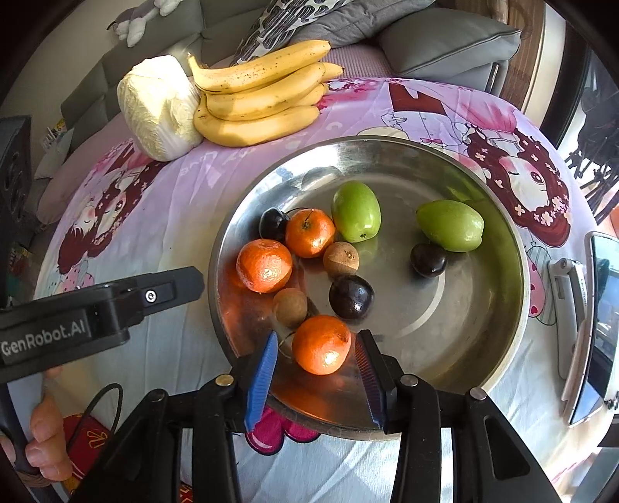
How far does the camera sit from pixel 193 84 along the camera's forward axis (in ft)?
0.71

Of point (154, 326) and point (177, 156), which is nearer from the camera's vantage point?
point (154, 326)

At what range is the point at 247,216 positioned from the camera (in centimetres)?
18.4

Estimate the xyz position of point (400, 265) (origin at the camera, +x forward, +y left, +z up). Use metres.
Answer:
(0.169, -0.065, 0.005)

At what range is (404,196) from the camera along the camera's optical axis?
192 millimetres

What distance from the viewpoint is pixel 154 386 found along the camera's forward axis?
0.16 metres

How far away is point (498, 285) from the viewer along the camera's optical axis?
13.6 cm

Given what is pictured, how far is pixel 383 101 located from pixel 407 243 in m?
0.24

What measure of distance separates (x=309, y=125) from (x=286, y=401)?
0.30 m

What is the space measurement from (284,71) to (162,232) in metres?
0.24

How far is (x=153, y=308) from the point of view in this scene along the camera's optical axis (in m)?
0.09

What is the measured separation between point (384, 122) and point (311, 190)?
0.15 meters

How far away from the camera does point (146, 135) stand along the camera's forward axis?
218 mm

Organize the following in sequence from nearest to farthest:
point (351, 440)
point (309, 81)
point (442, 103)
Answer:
point (351, 440) → point (309, 81) → point (442, 103)

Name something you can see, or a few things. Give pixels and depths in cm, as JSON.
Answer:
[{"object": "mandarin", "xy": [322, 343], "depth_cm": 12.7}, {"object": "steel bowl", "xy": [483, 372], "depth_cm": 10.8}]

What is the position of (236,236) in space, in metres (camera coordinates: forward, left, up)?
(0.176, 0.060, 0.028)

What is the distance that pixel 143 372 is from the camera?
0.16 meters

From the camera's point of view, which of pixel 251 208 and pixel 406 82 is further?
pixel 406 82
